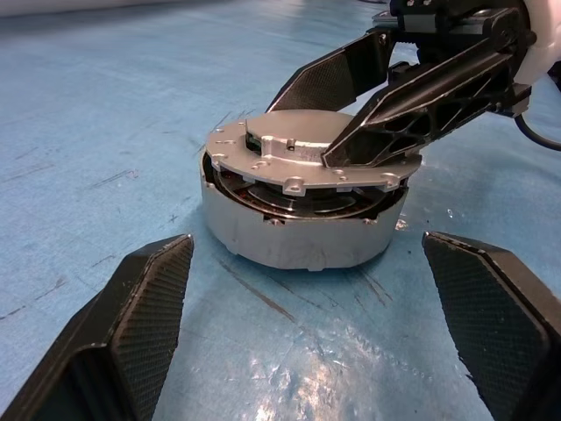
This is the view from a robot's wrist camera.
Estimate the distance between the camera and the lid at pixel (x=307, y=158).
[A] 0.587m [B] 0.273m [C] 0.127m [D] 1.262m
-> C
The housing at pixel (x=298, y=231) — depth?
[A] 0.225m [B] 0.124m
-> B
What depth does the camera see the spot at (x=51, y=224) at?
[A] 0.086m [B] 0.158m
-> B
